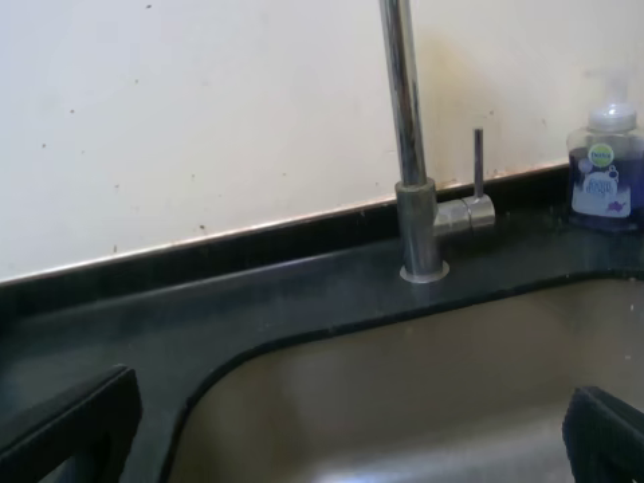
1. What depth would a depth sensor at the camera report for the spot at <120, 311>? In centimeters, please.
46.1
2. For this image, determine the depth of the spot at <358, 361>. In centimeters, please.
35.7
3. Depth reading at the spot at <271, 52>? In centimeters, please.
41.6
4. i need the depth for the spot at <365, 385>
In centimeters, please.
36.2
